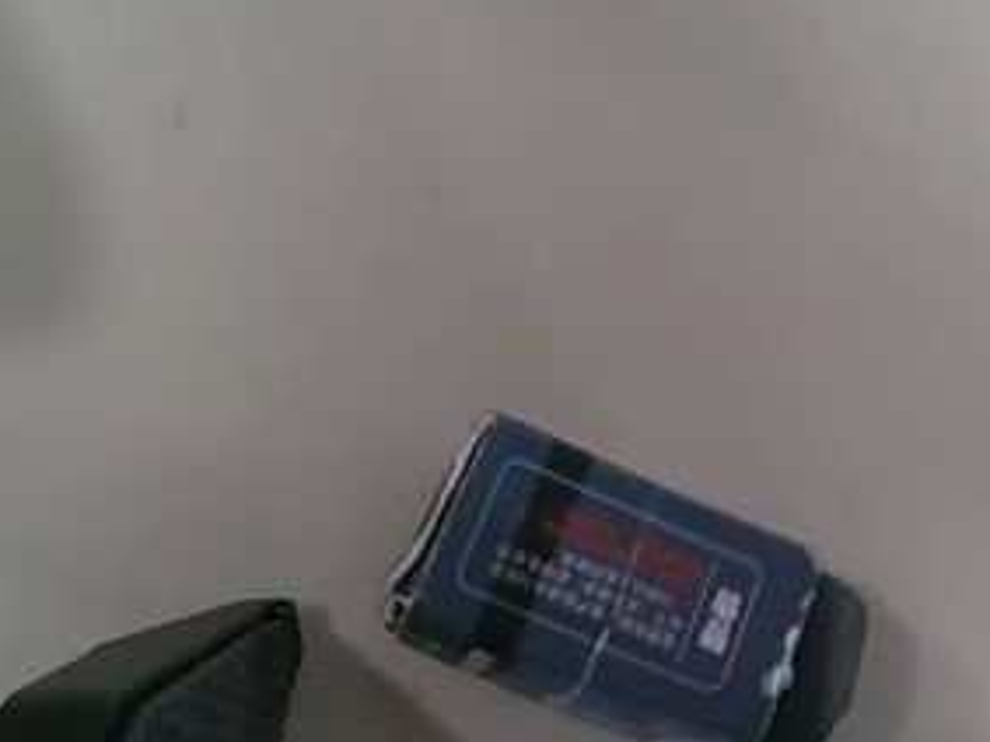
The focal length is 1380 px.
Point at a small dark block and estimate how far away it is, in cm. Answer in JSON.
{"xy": [613, 593], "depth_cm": 10.1}
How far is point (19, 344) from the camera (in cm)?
10.5
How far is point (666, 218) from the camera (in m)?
0.120
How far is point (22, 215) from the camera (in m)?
0.107
